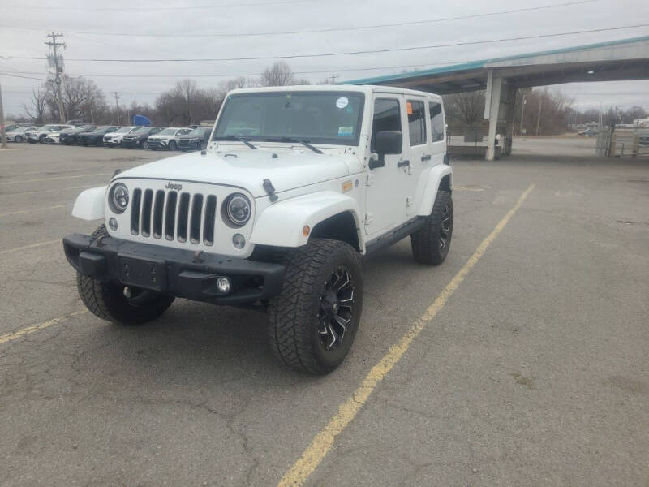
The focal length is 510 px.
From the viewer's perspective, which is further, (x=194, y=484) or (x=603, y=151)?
(x=603, y=151)

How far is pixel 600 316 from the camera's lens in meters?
4.74

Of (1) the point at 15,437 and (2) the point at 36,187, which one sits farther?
(2) the point at 36,187

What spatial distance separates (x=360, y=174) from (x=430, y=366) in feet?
5.31

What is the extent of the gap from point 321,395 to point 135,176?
6.39 ft

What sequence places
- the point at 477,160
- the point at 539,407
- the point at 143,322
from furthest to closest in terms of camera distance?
the point at 477,160
the point at 143,322
the point at 539,407

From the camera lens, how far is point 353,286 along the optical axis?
12.1 feet

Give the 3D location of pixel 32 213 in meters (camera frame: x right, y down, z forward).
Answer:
(-5.33, -0.55, 9.38)

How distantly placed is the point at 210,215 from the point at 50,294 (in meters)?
2.81

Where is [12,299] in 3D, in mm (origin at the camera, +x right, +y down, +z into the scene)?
(-3000, 535, 4949)

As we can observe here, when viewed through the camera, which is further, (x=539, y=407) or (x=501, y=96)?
(x=501, y=96)

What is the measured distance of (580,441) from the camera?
2.88 meters

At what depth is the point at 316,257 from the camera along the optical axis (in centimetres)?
328

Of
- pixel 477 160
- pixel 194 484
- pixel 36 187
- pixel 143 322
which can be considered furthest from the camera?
pixel 477 160

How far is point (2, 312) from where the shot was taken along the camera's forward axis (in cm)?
463

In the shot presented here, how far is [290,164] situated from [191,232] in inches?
36.5

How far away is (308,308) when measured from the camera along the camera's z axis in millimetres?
3174

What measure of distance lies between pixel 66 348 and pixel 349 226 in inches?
93.2

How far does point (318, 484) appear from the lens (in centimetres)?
254

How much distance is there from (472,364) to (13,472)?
2.92 metres

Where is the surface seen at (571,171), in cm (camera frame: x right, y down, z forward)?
(910, -264, 1895)

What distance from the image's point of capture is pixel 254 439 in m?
2.88

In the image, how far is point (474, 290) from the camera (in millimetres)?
5422
